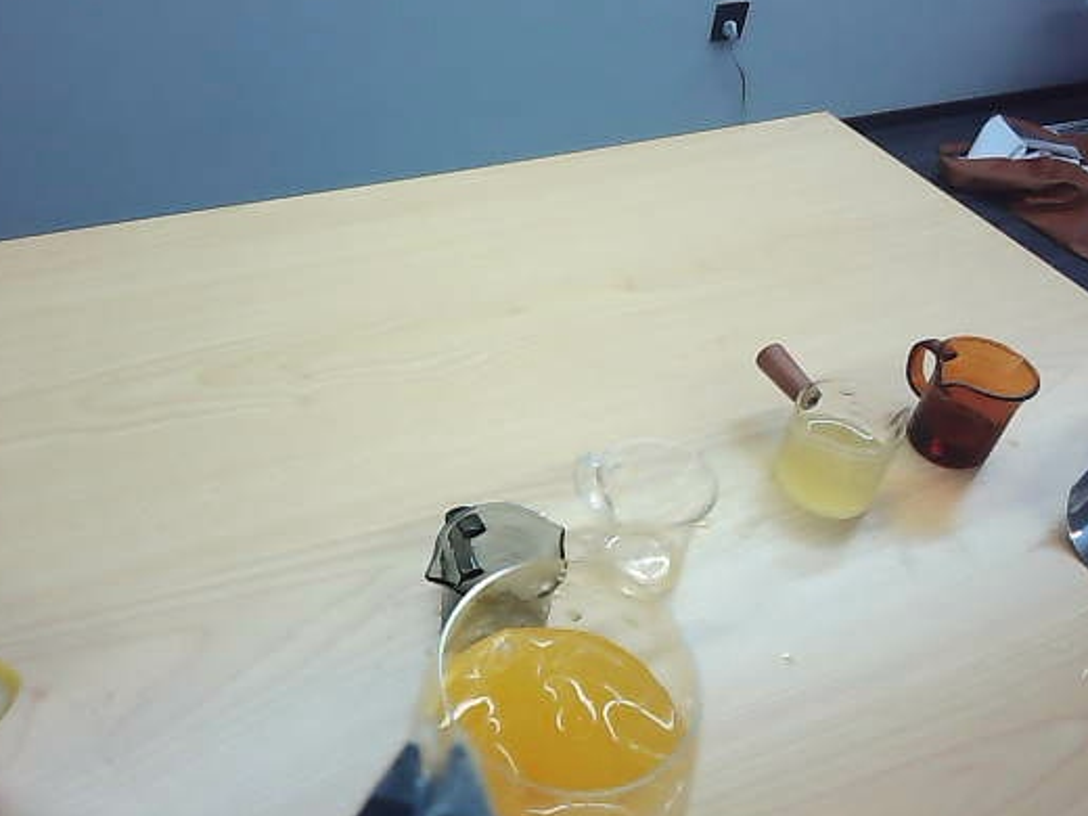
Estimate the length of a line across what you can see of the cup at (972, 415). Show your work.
Actual size ≈ 7.9 cm
Endpoints: (972, 337), (972, 467)
Size in pixels = 467 - 337 = 130 px
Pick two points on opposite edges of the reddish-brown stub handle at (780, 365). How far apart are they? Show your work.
Actual size ≈ 3.6 cm
Endpoints: (764, 349), (804, 389)
Size in pixels = √((804 - 764)² + (389 - 349)²) = 57 px
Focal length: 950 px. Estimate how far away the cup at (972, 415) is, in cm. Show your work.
Depth = focal length × actual size / size in pixels = 950 × 7.9 / 130 = 57.7 cm
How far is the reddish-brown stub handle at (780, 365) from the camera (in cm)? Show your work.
Depth = focal length × actual size / size in pixels = 950 × 3.6 / 57 = 60.0 cm
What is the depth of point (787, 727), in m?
0.444
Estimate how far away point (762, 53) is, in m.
2.416
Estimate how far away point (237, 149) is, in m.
1.885
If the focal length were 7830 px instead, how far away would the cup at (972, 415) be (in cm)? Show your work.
Depth = focal length × actual size / size in pixels = 7830 × 7.9 / 130 = 475.8 cm
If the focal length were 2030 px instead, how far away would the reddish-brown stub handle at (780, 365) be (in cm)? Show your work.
Depth = focal length × actual size / size in pixels = 2030 × 3.6 / 57 = 128.2 cm
